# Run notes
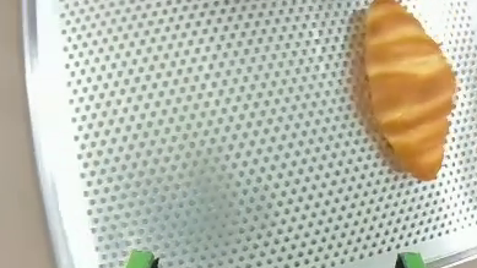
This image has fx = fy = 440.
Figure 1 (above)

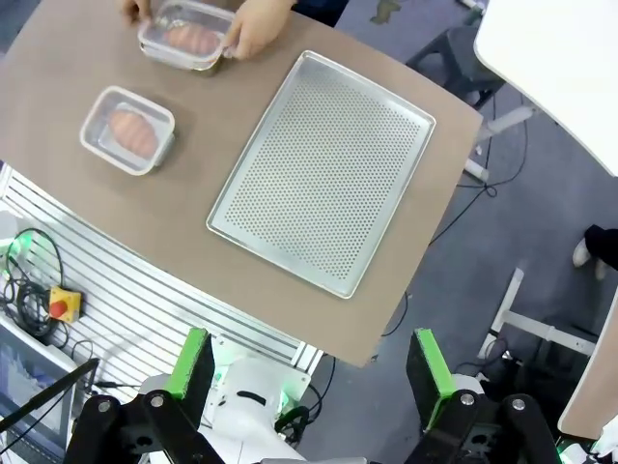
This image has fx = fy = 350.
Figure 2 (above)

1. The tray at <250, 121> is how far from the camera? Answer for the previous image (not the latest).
Close to 331 mm.
